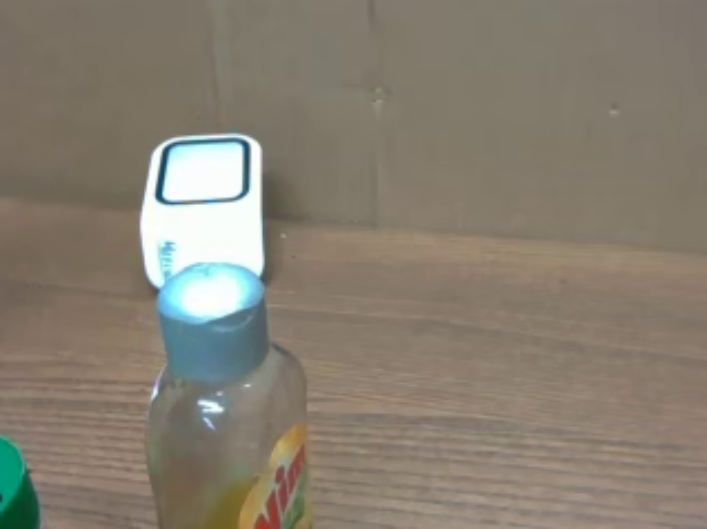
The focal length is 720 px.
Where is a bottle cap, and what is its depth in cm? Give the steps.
Location: (212, 294)
Opposite edges: (213, 265), (213, 381)
Apparent size = 381 - 265 = 116 px
Physical size ≈ 3.4 cm
Distance from the camera = focal length × physical size / apparent size = 720 × 3.4 / 116 = 21.1 cm
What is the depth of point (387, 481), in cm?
36.5
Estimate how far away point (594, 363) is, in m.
0.455
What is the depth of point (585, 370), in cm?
45.0
